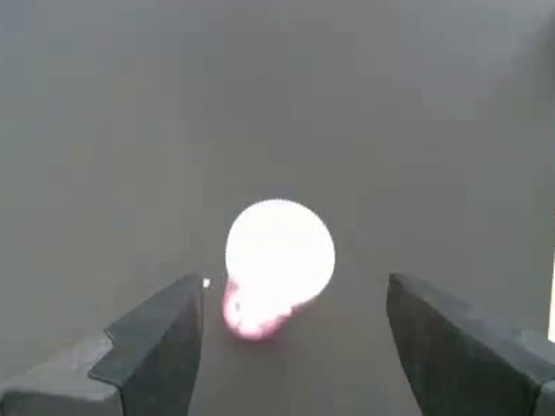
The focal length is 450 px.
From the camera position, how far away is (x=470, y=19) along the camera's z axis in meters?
0.233

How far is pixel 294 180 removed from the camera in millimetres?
179

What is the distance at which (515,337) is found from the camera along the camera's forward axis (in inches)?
2.82

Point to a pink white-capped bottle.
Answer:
(278, 262)

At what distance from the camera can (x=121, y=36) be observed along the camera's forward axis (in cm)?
19.7

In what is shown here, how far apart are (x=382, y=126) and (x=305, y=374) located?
109 millimetres

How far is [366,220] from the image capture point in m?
0.176

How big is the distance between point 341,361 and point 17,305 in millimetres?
111

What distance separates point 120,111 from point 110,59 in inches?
1.13

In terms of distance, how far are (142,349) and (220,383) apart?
3.33 inches

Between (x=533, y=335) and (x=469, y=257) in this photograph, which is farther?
(x=469, y=257)

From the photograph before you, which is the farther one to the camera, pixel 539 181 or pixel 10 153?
pixel 539 181

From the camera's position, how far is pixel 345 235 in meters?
0.172

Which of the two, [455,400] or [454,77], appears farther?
[454,77]

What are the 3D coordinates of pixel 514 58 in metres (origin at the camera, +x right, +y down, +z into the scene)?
(0.116, -0.073, 0.226)

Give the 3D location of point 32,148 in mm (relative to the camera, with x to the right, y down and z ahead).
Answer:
(-96, -23, 168)

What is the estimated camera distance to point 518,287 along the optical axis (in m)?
0.174

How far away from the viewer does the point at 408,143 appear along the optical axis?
195 millimetres
